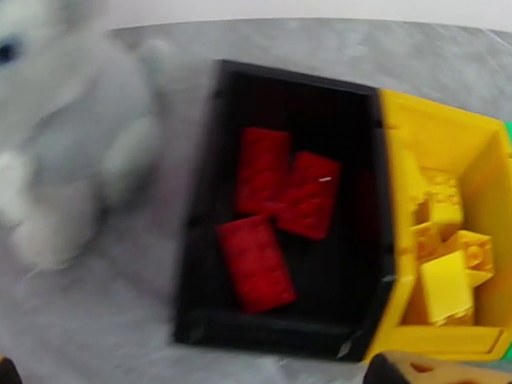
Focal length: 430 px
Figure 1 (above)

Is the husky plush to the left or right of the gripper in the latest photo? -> Left
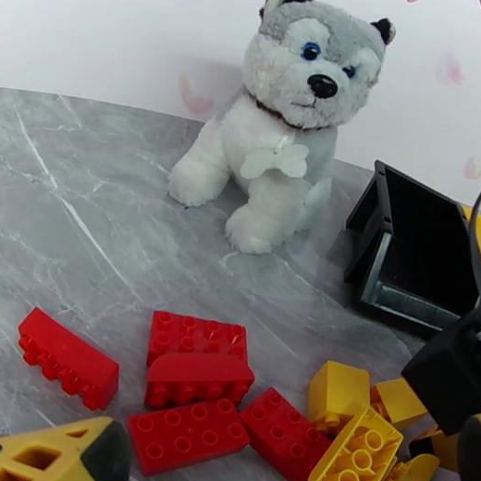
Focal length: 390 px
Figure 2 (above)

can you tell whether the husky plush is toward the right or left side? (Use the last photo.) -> Right
